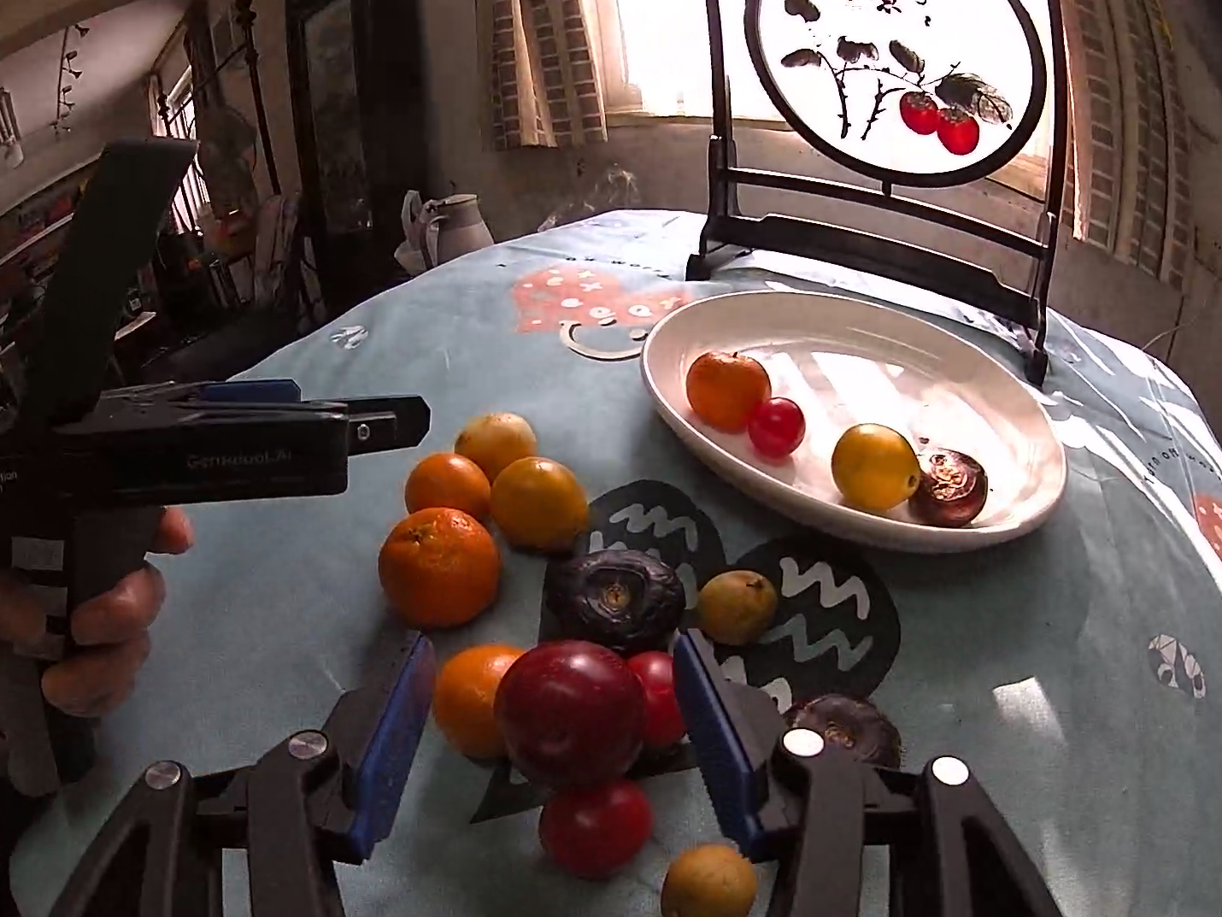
Is the tangerine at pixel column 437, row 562 too wide for the fingers, given they open to 2.3 centimetres?
yes
Vertically in the frame, which direction is the tangerine from the white plate at pixel column 855, row 361: down or up?
down
With the camera as the reference point, is the white plate at pixel column 855, row 361 farther or closer than the dark fruit at pixel column 950, row 496?
farther
With the camera as the reference point, is the white plate at pixel column 855, row 361 farther or closer than the tangerine?
farther
